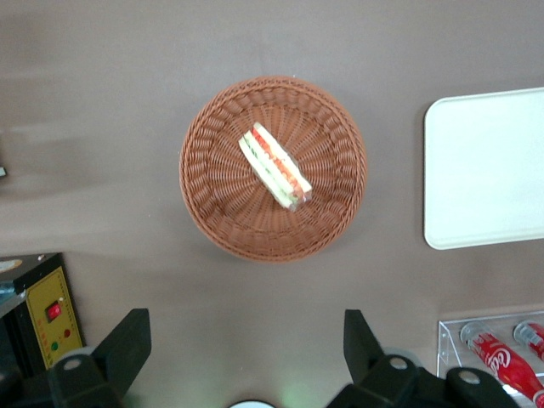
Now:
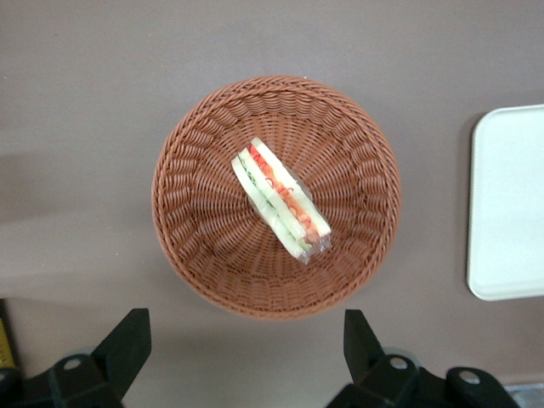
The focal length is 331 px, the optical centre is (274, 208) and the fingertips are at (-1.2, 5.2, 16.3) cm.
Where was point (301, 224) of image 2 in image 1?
[290, 184]
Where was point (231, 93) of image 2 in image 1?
[238, 89]
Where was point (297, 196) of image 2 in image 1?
[288, 164]
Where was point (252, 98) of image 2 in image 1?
[253, 92]
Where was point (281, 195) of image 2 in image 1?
[276, 164]
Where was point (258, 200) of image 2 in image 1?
[259, 168]
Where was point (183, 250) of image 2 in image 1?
[202, 209]
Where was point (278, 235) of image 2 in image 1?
[274, 192]
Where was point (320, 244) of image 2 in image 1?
[303, 197]
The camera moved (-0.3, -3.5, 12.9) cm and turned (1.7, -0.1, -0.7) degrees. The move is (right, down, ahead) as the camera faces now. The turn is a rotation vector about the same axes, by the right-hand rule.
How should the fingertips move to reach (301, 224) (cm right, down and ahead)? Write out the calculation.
Match in image 1: (290, 184)
Lens distortion: small
Corrected for the turn = (290, 184) rotated by (-1.7, 0.1, 0.7) degrees = (291, 194)
Parallax in y = 194 − 224 = -30 px
Pixels from centre = 194 − 208 = -14 px
Depth = (focal length × move down − pixels from centre × move ahead) / parallax = (331 × (-3.5) − (-14) × 12.9) / (-30) = (-1158.5 − (-180.6)) / (-30) = -977.9 / (-30) = 32.6 cm
Right of the camera = (x − centre x) × depth / focal length = (301 − 274) × 32.6 / 331 = 2.7 cm
Down from the camera = (y − centre y) × depth / focal length = (224 − 208) × 32.6 / 331 = 1.6 cm
From the fingertips = (right, down, depth) − fingertips = (2.7, 1.6, 32.6) − (-1.2, 5.2, 16.3) = (3.9, -3.6, 16.3) cm
Between the fingers? no
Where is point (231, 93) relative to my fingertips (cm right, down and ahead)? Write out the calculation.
Match in image 1: (238, 89)
Lens distortion: small
Corrected for the turn = (238, 89) rotated by (-1.7, 0.1, 0.7) degrees = (240, 100)
Parallax in x = 240 − 231 = 9 px, too small to triangulate
Depth by eye ≈ 35.6 cm
Right of the camera = (x − centre x) × depth / focal length = (231 − 274) × 35.6 / 331 = -4.6 cm
Down from the camera = (y − centre y) × depth / focal length = (93 − 208) × 35.6 / 331 = -12.4 cm
From the fingertips = (right, down, depth) − fingertips = (-4.6, -12.4, 35.6) − (-1.2, 5.2, 16.3) = (-3.4, -17.6, 19.3) cm
Between the fingers? no
